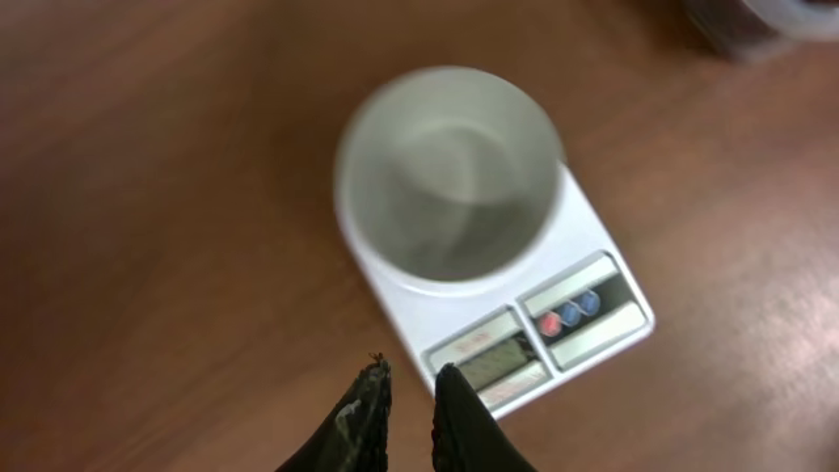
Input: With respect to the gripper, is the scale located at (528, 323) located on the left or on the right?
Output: It's right for the scale located at (528, 323).
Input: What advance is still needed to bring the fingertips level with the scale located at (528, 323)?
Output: Still 0.161 meters.
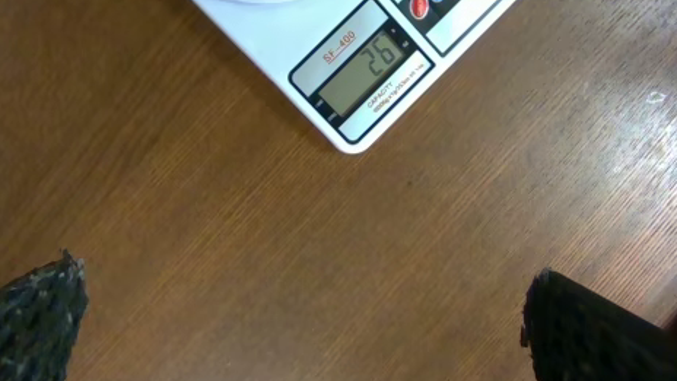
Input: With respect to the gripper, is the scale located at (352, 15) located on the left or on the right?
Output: It's right for the scale located at (352, 15).
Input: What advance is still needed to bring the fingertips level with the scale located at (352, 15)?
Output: Still 0.197 meters.
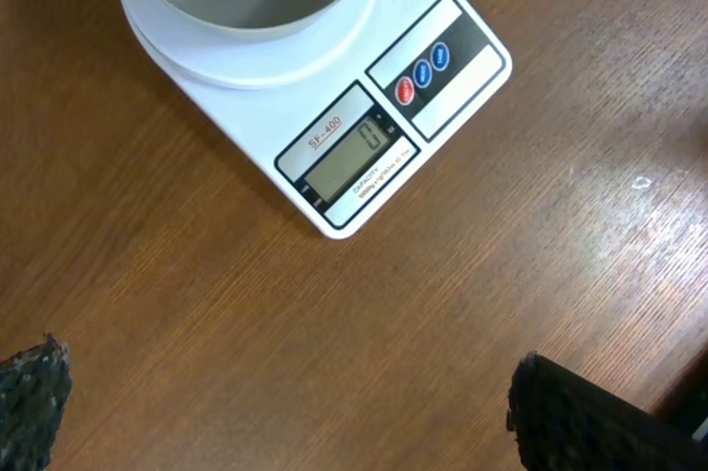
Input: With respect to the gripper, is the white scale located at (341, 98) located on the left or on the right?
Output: It's right for the white scale located at (341, 98).
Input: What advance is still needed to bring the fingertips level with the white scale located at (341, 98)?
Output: Still 0.200 meters.
